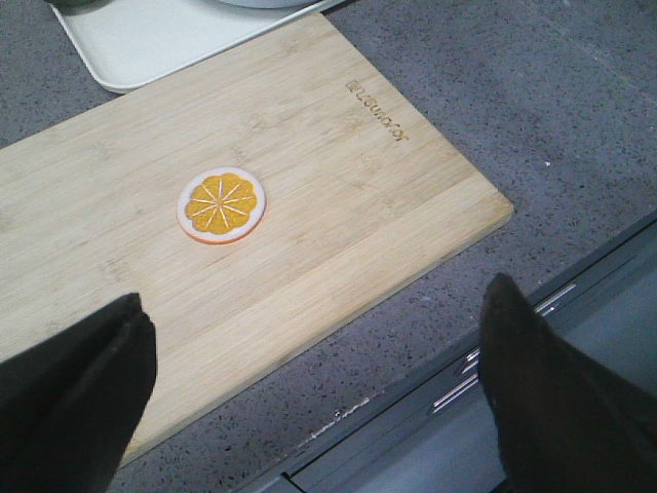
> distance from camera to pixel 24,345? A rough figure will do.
29 centimeters
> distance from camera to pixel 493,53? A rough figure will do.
41 centimeters
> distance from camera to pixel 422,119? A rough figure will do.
37 centimeters
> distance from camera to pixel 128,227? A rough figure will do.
33 centimeters
